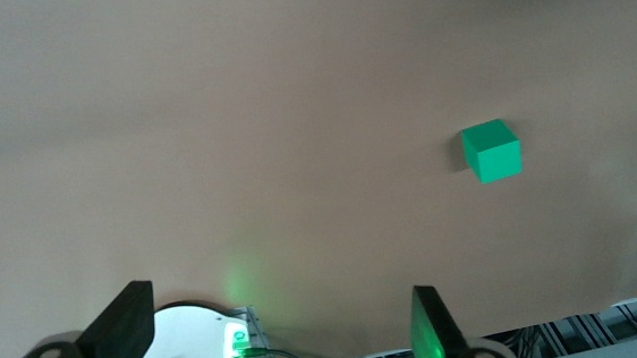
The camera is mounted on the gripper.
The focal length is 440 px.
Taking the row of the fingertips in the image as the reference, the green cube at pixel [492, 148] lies above it.
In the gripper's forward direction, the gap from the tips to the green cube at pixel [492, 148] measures 0.336 m.
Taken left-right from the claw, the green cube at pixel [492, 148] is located 0.215 m right.
